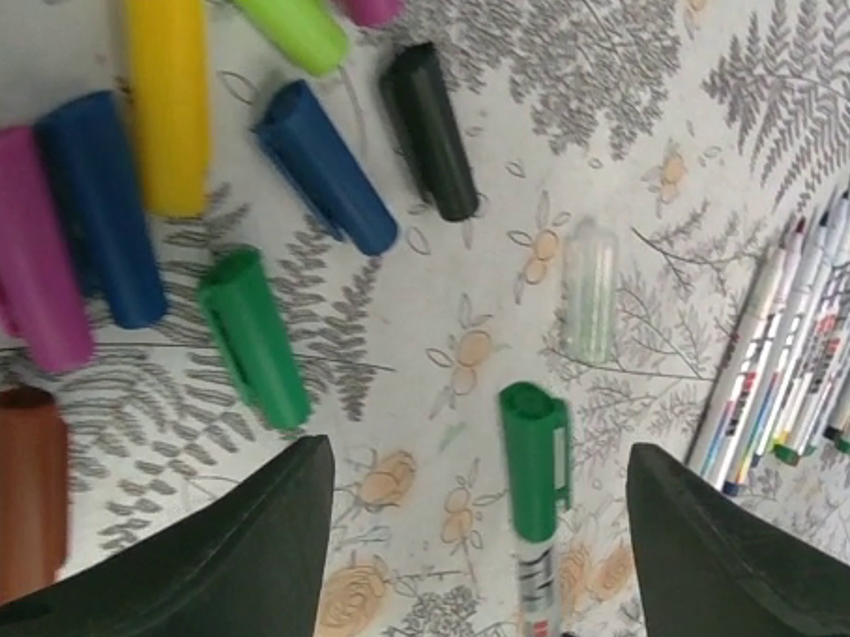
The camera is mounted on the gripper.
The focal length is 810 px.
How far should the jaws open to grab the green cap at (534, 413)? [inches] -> roughly 0.5in
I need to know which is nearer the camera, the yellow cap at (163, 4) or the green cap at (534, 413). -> the yellow cap
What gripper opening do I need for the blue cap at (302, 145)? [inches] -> roughly 0.5in
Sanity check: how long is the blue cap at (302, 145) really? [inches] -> roughly 1.6in
